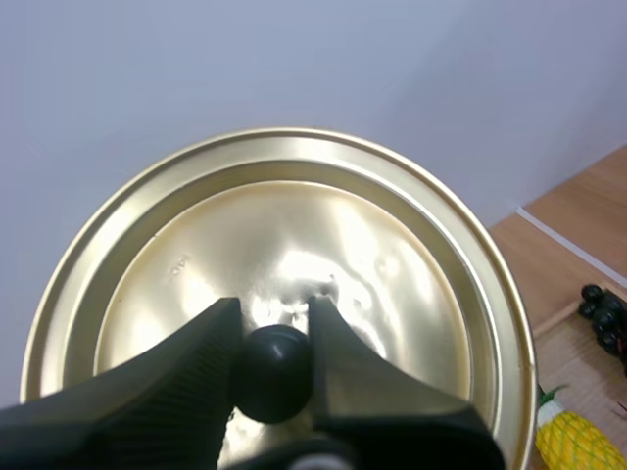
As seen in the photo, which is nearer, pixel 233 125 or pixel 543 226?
pixel 233 125

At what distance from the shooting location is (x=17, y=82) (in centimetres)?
18.9

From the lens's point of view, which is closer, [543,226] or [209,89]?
[209,89]

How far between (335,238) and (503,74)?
318 mm

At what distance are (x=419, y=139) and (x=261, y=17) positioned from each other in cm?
19.6

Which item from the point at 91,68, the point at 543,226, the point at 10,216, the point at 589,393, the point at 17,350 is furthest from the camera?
the point at 543,226

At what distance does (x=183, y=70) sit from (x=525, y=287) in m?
0.462

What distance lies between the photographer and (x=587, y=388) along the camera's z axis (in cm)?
38.9

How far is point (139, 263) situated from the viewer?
15.1 centimetres

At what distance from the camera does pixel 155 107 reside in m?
0.229

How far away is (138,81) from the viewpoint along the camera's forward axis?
21.6 centimetres

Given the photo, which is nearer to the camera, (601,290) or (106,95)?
(106,95)

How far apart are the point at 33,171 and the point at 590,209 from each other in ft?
2.122

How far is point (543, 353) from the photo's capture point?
41.9 cm

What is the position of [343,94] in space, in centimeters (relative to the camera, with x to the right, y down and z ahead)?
(1.7, -10.7, 29.2)

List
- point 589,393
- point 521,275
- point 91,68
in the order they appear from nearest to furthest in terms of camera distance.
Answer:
point 91,68 → point 589,393 → point 521,275

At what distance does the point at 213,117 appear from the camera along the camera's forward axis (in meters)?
0.252

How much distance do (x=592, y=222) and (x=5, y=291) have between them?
658 millimetres

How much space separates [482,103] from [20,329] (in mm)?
446

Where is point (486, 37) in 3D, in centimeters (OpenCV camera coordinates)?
(14.5, -17.2, 33.0)

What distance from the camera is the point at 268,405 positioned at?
0.365ft

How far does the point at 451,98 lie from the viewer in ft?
1.160

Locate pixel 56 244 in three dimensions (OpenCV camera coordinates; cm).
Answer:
(-17.6, 0.7, 25.1)
